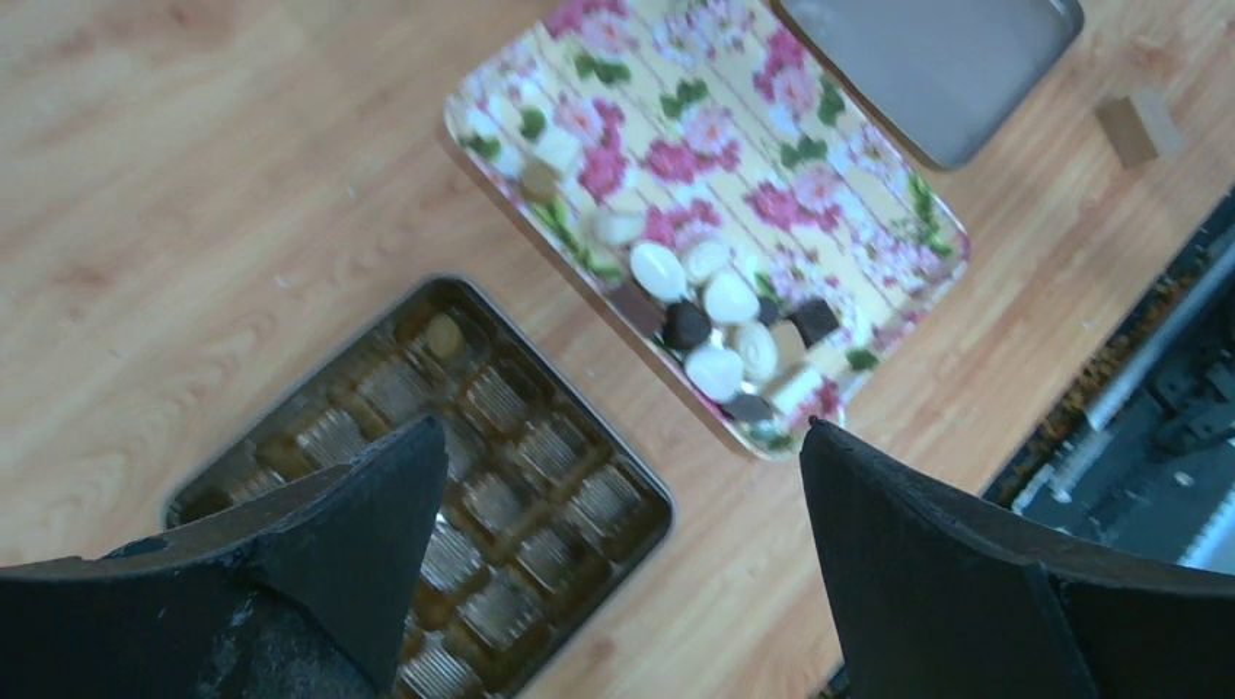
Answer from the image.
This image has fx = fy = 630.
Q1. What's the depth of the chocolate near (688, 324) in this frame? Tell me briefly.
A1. Somewhere near 374 millimetres.

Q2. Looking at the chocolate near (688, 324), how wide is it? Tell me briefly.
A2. Somewhere near 28 millimetres.

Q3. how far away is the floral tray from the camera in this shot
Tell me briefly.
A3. 407 millimetres from the camera.

